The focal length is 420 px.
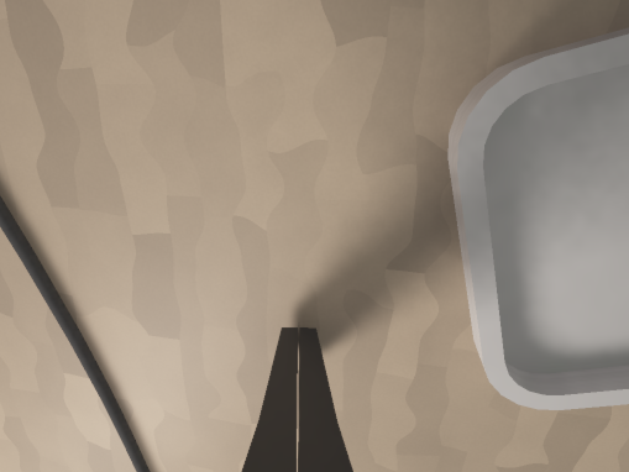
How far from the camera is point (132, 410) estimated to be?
16.7 centimetres

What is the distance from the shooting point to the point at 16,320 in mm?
154

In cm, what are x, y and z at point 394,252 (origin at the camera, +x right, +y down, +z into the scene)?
(2.4, 0.5, 12.6)

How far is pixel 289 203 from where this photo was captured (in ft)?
0.405

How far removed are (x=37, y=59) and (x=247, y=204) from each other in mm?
70

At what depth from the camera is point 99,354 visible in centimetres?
15.6

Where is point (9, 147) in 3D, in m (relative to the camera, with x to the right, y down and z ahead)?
(-0.095, -0.027, 0.126)

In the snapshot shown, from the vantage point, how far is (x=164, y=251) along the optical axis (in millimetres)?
135

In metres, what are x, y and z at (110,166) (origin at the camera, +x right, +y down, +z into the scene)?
(-0.062, -0.021, 0.125)

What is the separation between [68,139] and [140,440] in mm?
127

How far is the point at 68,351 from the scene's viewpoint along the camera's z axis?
15.8 cm

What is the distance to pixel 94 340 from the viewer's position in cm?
15.4

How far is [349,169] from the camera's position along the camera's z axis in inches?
4.63

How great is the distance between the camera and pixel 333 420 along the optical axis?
0.101m
